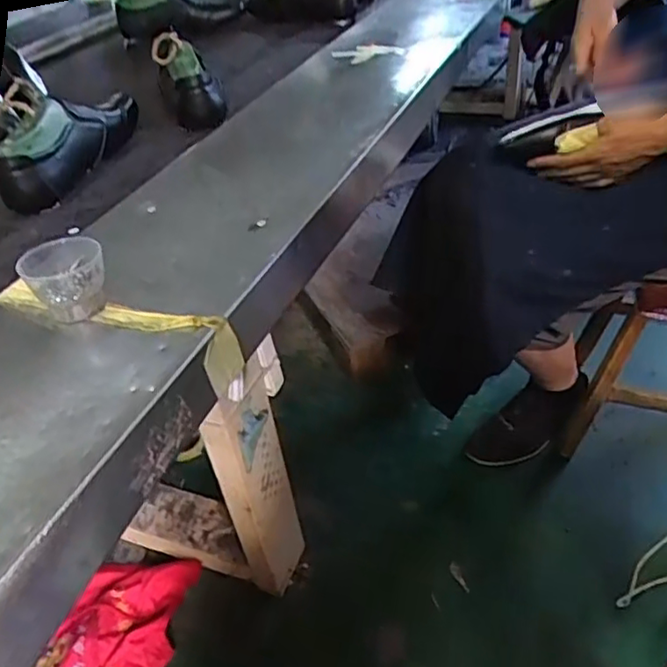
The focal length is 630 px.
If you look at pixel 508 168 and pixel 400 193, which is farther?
pixel 400 193

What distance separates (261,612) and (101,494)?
731 mm

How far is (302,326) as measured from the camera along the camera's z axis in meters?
1.616

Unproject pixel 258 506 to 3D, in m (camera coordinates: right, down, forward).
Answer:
(-0.105, 0.243, 0.880)

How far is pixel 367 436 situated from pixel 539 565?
1.323 ft

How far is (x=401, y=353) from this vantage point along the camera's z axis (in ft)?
4.605

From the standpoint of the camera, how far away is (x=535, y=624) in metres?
0.989

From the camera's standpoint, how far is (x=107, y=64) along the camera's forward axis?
153.6cm

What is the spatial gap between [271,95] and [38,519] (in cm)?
64.4

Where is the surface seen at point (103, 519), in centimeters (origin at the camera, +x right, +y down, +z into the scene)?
(-14.2, 11.5, 38.9)

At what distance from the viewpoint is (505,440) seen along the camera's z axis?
1.200 meters

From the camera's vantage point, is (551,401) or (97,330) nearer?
(97,330)

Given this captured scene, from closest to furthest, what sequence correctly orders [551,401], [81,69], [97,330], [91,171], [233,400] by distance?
[97,330] < [233,400] < [91,171] < [551,401] < [81,69]

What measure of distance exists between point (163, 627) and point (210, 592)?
0.091 meters

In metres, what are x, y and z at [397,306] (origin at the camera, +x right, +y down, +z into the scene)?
(0.147, -0.062, 1.448)

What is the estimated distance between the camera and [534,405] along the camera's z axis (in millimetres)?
1165

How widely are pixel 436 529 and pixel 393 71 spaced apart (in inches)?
30.75

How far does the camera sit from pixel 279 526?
3.076ft

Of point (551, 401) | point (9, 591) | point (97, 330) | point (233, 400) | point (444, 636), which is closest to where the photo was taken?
point (9, 591)

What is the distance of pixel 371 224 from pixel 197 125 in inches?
33.91

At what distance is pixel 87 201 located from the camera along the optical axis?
0.796 metres

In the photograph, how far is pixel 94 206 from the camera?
2.531ft

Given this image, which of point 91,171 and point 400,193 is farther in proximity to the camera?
point 400,193
